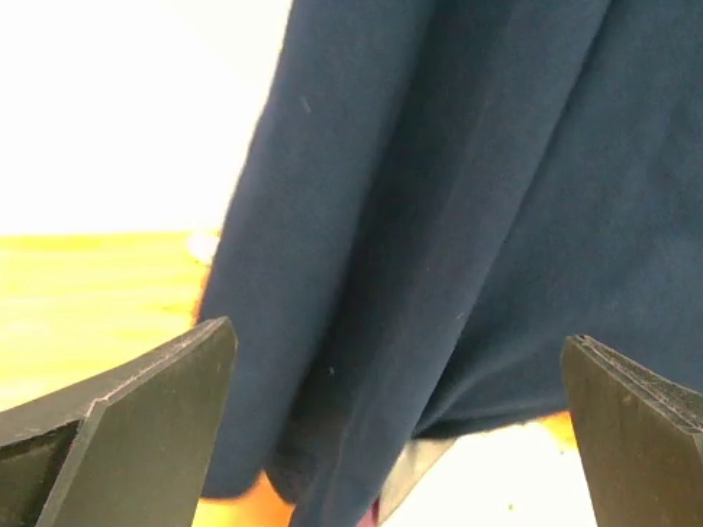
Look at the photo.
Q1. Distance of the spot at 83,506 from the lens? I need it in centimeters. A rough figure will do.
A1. ~8 centimeters.

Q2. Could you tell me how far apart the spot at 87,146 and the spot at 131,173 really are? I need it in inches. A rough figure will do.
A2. ~2 inches.

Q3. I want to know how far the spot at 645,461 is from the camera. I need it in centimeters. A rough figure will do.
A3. ~9 centimeters.

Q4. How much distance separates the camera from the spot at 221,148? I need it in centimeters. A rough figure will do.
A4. ~72 centimeters.

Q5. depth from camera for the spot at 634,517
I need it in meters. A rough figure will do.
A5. ~0.10 meters.

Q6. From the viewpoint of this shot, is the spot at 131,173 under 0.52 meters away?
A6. Nope.

